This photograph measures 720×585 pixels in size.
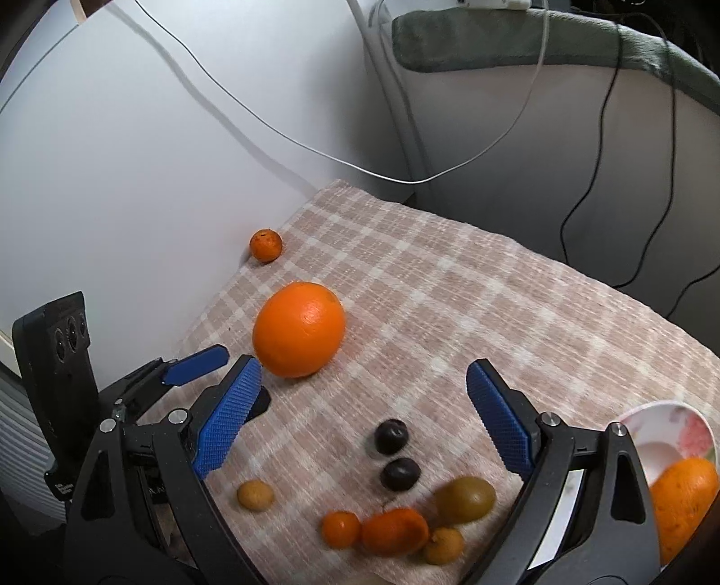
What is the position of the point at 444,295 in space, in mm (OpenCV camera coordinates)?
(65, 9, 214)

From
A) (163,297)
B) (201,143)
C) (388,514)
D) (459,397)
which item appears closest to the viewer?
(388,514)

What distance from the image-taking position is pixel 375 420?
176mm

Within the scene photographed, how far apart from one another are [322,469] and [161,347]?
0.265m

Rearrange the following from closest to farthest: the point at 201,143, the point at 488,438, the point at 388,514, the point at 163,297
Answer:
the point at 388,514, the point at 488,438, the point at 201,143, the point at 163,297

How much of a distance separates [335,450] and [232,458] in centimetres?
9.8

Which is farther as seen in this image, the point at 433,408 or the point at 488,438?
the point at 433,408

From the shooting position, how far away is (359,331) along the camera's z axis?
222 mm

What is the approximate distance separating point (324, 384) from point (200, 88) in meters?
0.311

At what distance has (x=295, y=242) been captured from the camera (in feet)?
1.046

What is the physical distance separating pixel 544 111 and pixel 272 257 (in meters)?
0.350

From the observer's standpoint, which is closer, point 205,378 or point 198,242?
point 205,378

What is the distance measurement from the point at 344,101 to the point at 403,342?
32.0cm

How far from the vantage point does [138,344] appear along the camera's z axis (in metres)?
0.257

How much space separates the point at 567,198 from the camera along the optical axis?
259 mm

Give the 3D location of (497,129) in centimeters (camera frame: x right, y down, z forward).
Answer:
(16.6, -18.9, 27.2)

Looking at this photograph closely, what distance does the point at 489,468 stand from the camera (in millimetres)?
131

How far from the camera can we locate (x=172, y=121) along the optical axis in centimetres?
19.4

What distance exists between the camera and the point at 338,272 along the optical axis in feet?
0.879

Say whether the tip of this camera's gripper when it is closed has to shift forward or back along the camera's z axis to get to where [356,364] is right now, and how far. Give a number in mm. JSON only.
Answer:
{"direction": "forward", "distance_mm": 76}

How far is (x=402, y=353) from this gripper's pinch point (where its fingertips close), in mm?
76

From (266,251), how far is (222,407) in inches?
9.66

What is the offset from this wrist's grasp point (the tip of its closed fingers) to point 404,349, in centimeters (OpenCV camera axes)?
(3.0, 1.2, 7.0)

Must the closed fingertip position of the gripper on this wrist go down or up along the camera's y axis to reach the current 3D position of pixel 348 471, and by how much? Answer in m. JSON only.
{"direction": "down", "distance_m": 0.092}

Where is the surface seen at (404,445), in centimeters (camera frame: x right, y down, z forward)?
(2.7, 10.1, 15.2)

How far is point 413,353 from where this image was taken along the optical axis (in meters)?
0.195

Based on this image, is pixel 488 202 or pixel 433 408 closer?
pixel 433 408
